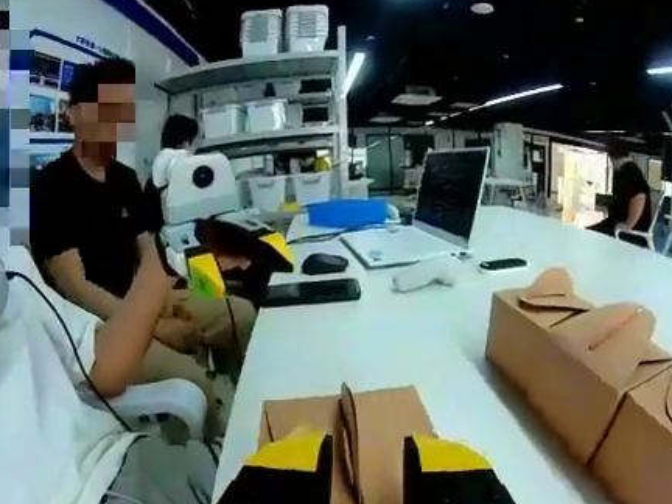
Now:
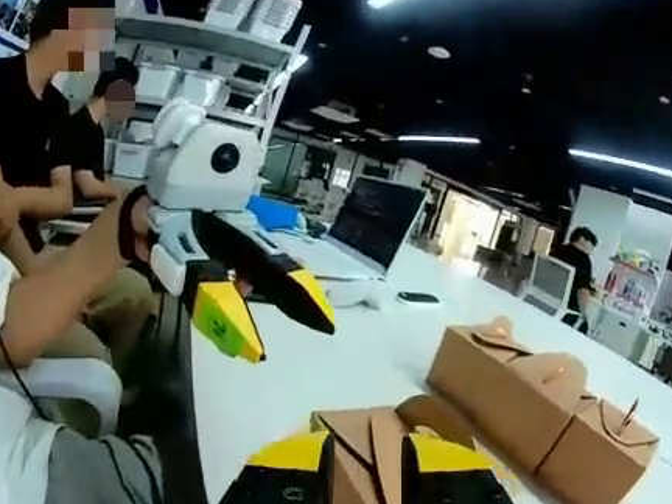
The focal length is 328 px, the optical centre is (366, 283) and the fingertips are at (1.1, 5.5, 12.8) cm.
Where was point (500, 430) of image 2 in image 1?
[550, 410]
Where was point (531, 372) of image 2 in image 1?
[578, 336]
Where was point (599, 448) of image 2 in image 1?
[658, 438]
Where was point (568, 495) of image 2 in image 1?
[622, 497]
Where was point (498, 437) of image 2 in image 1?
[550, 420]
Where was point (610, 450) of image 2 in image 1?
[670, 441]
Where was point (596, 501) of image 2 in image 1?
out of view
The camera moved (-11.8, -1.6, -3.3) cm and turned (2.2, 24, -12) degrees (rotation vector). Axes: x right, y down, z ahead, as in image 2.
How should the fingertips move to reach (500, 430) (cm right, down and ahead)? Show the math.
Same point in image 1: (550, 410)
Lens distortion: significant, but it mostly cancels in the depth
With the camera's turn undone = (550, 410) rotated by (-2.2, -24, 12) degrees = (371, 428)
Disparity in x = 371 - 500 = -129 px
Pixels from centre = 371 - 366 = 5 px
Depth = (focal length * move right - pixels from centre * move ahead) / disparity = (328 * (-11.8) - 5 * (-3.3)) / (-129) = (-3870.4 - (-16.5)) / (-129) = -3853.9 / (-129) = 29.9 cm
Right of the camera ~ 13.9 cm
Down from the camera ~ 15.5 cm
From the fingertips = (right, down, depth) - fingertips = (13.9, 15.5, 29.9) - (1.1, 5.5, 12.8) = (12.8, 10.0, 17.1) cm
Would the fingertips close on that exact spot? no
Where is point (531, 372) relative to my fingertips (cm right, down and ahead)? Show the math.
Same point in image 1: (578, 336)
Lens distortion: significant, but it mostly cancels in the depth
With the camera's turn undone = (578, 336) rotated by (-2.2, -24, 12) degrees = (405, 364)
Disparity in x = 405 - 531 = -126 px
Pixels from centre = 405 - 366 = 39 px
Depth = (focal length * move right - pixels from centre * move ahead) / disparity = (328 * (-11.8) - 39 * (-3.3)) / (-126) = (-3870.4 - (-128.7)) / (-126) = -3741.7 / (-126) = 29.7 cm
Right of the camera ~ 16.8 cm
Down from the camera ~ 9.2 cm
From the fingertips = (right, down, depth) - fingertips = (16.8, 9.2, 29.7) - (1.1, 5.5, 12.8) = (15.7, 3.7, 16.9) cm
Would the fingertips close on that exact spot? no
